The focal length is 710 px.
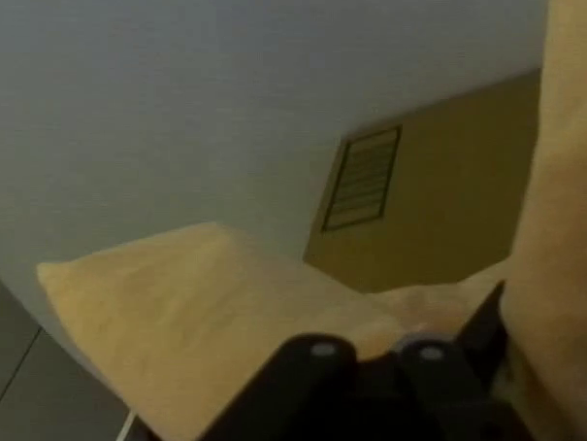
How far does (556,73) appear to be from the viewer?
0.403 feet

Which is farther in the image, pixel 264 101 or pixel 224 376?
pixel 264 101

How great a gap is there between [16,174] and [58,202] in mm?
35

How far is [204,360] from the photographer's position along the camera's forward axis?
0.162 meters

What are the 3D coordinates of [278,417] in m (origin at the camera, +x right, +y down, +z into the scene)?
(-0.002, 0.029, 0.106)

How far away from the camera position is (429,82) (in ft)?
1.346

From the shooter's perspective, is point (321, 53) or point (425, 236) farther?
point (321, 53)

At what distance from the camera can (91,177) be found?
21.87 inches

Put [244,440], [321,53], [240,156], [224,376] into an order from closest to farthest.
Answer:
[244,440]
[224,376]
[321,53]
[240,156]

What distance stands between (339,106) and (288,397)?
1.139 ft

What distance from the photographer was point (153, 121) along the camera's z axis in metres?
0.496

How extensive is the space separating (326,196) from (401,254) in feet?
0.287

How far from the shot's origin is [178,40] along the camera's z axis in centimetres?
43.9

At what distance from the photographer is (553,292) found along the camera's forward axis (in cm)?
11.3

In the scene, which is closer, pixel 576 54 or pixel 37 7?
pixel 576 54

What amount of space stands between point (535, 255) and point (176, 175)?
434mm

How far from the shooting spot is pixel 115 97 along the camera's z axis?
488 mm

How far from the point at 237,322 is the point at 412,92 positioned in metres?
0.287

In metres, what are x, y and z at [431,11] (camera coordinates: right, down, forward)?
(0.074, -0.113, 0.376)

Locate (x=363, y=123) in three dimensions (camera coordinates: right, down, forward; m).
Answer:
(0.044, -0.061, 0.447)

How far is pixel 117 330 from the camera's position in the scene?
0.172 m

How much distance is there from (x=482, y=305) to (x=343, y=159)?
29.3 centimetres

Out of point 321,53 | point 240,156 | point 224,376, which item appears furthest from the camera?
point 240,156
